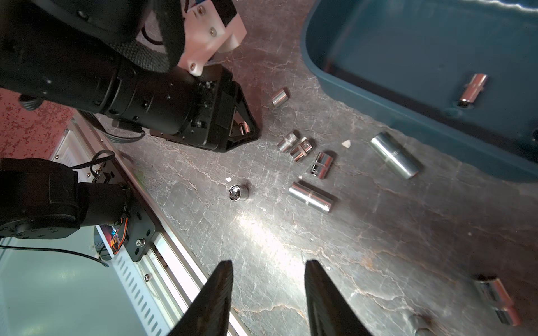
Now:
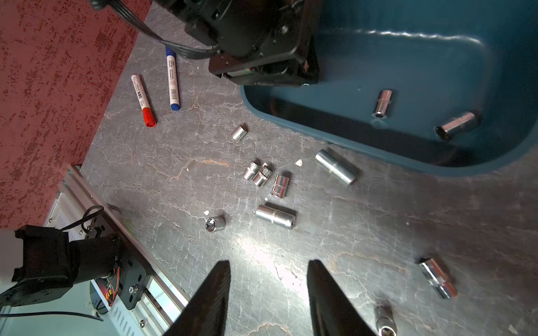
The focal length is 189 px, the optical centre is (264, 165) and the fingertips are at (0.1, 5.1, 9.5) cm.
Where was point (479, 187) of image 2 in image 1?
out of view
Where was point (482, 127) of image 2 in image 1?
out of view
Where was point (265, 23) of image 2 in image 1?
out of view
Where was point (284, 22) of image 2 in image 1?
out of view
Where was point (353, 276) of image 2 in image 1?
[390, 277]
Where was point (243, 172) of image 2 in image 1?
[278, 143]
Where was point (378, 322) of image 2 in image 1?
[418, 332]
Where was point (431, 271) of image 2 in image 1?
[493, 292]
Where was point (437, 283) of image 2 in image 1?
[497, 306]
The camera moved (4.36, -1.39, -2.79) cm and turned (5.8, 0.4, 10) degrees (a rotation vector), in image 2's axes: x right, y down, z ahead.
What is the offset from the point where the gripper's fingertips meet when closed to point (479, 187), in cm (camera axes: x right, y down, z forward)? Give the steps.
Match in image 1: out of view, so can't triangulate
Depth ≈ 17.2 cm
Right of the camera = (x - centre x) * depth / focal length = (479 - 264) * 17.2 / 189 = 19.6 cm
Down from the camera = (y - centre y) * depth / focal length = (187 - 165) * 17.2 / 189 = 2.0 cm
From the fingertips = (right, down, depth) - fingertips = (19.6, 2.0, 17.2) - (0.1, 5.1, 9.5) = (19.5, -3.1, 7.7) cm
Between the fingers? no
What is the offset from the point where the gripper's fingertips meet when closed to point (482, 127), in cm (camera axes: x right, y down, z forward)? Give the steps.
Match in image 1: out of view, so can't triangulate
Depth ≈ 16.8 cm
Right of the camera ≈ 19.5 cm
Down from the camera ≈ -3.1 cm
From the fingertips = (right, down, depth) - fingertips = (19.5, -3.1, 16.8) - (0.1, 5.1, 9.5) = (19.4, -8.2, 7.3) cm
Between the fingers? no
